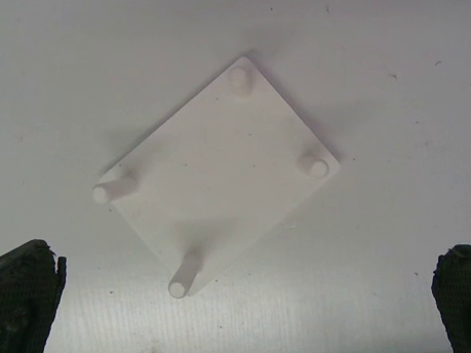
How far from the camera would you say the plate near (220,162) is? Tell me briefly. About 32.1 cm.
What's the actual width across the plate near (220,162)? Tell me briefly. 16.0 cm
